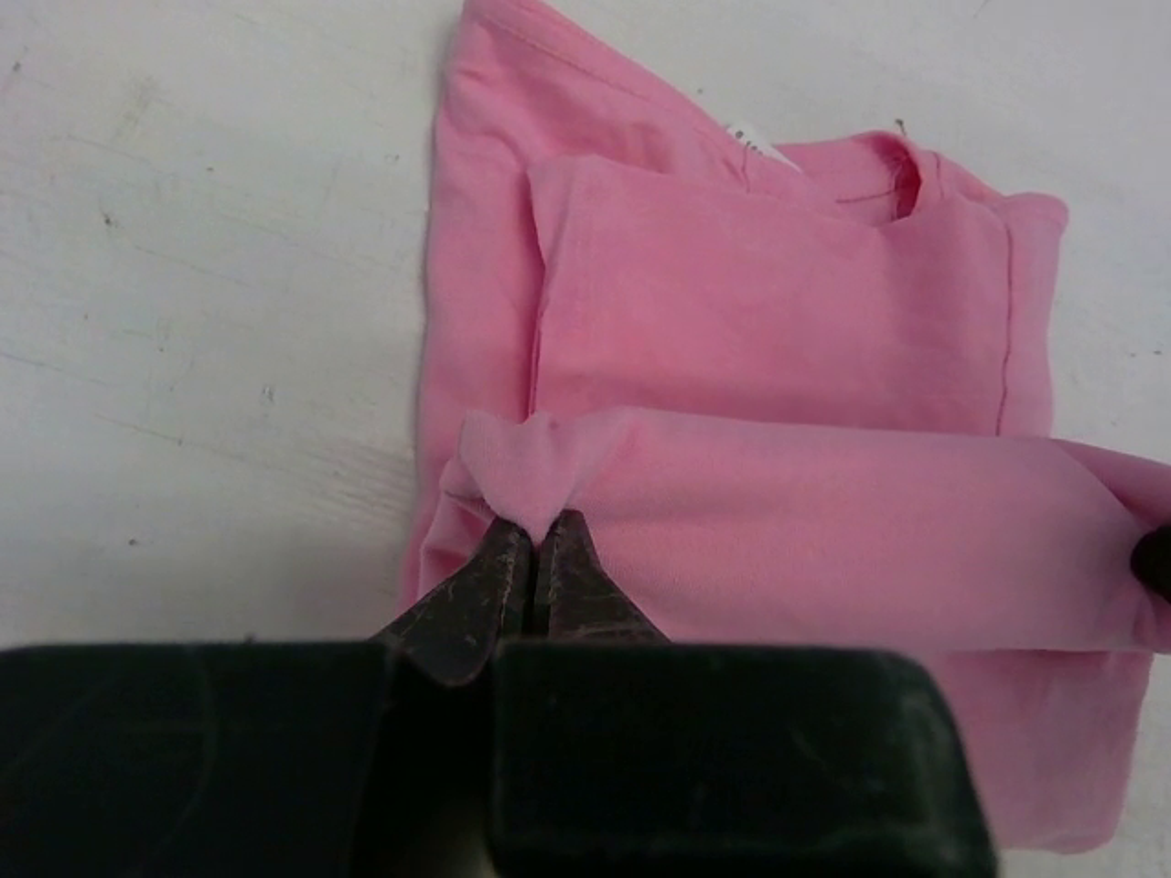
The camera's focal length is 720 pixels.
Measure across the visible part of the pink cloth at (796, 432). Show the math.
True size: about 20.7 cm
Opposite edges: (428, 295), (1125, 556)
Size in the image = sqrt((1125 - 428)^2 + (556 - 295)^2) = 744 px
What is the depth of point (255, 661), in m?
0.034
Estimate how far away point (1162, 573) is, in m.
0.178
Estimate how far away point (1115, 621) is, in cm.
19.1
